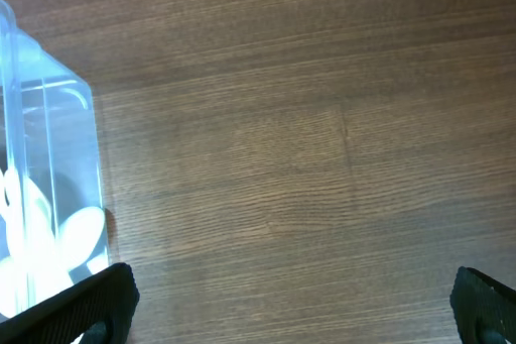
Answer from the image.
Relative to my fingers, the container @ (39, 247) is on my left.
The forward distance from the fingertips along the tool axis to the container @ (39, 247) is 0.118 m.
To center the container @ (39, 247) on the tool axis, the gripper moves 0.189 m left and 0.086 m down.
